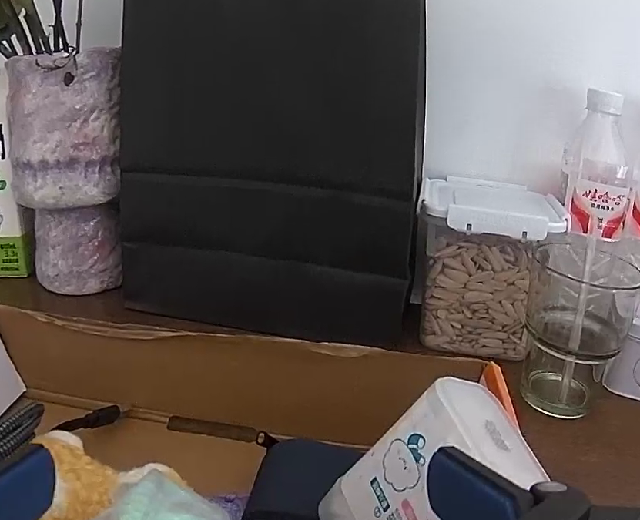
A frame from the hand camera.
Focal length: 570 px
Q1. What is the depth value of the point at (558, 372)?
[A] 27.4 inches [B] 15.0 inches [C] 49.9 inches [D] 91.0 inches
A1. B

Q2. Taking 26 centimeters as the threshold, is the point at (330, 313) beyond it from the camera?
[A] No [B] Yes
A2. B

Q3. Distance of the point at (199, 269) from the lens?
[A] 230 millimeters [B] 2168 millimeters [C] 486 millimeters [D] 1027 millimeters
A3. C

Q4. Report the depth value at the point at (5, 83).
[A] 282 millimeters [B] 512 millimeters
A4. B

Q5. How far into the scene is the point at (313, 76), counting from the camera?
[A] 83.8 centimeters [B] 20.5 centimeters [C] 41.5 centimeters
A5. C

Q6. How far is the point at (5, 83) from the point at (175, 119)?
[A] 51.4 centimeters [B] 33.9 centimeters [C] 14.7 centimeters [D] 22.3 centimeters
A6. D

